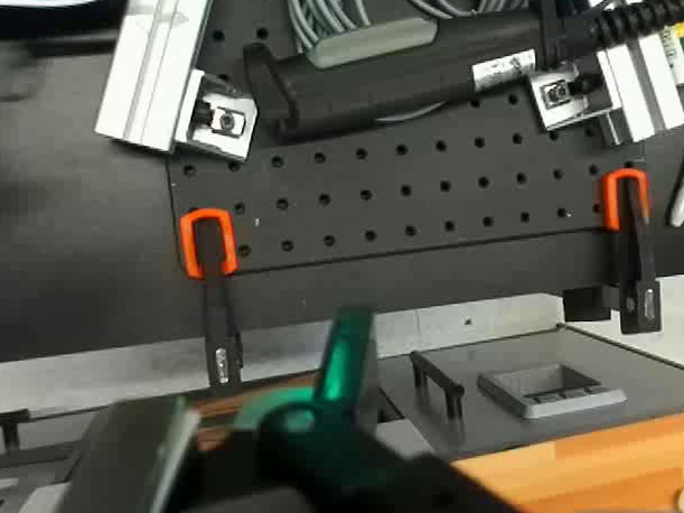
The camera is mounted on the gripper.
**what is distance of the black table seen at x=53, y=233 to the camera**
around 20.8 in

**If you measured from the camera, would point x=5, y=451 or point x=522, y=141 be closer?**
point x=522, y=141

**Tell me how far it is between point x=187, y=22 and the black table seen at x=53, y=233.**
around 6.0 in

